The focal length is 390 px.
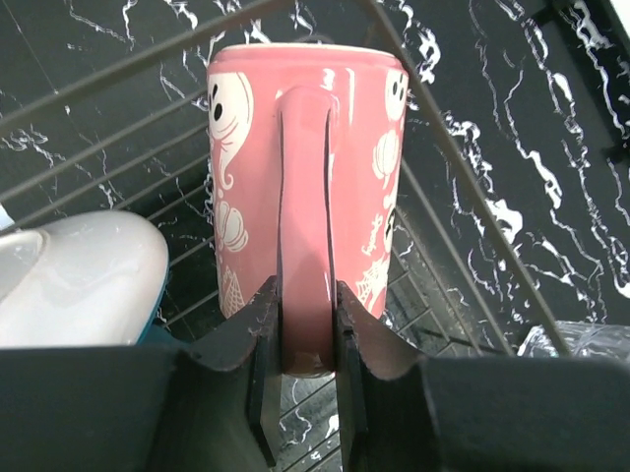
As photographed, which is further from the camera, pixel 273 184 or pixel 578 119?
pixel 578 119

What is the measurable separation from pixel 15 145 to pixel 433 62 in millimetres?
302

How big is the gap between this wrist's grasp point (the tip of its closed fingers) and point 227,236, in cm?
4.0

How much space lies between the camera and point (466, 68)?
30.8cm

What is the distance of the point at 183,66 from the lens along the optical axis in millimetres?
264

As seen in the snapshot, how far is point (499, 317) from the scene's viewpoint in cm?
30.5

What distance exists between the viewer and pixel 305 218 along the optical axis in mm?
117

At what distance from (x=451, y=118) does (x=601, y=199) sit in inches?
6.15

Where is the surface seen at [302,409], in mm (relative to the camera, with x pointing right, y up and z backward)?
(-10, -120, -270)

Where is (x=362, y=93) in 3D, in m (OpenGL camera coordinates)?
(0.016, 0.052, -0.135)

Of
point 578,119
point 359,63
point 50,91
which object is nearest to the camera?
point 359,63

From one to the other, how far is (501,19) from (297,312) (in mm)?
331

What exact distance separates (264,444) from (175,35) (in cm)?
27.5

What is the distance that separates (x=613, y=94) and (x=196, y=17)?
0.36m

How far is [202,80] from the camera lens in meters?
0.27

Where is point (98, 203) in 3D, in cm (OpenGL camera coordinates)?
(-14.2, 2.4, -24.9)

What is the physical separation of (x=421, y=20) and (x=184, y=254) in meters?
0.26

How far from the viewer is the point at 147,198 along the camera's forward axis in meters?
0.26

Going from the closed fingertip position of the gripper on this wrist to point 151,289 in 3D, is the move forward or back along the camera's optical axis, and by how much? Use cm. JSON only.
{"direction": "back", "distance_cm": 1.9}

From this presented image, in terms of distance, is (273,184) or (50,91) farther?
(50,91)

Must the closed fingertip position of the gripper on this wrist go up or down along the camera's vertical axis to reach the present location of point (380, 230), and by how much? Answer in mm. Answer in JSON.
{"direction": "up", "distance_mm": 23}

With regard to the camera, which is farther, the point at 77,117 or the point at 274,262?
the point at 77,117

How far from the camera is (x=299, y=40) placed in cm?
28.1

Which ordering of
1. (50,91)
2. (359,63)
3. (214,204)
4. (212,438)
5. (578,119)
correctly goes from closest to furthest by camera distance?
(212,438) → (359,63) → (214,204) → (50,91) → (578,119)

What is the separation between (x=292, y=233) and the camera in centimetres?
11.6

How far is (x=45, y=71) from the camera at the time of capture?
0.25 m

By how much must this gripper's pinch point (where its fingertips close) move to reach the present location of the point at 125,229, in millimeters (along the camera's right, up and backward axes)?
(-81, 24, -16)
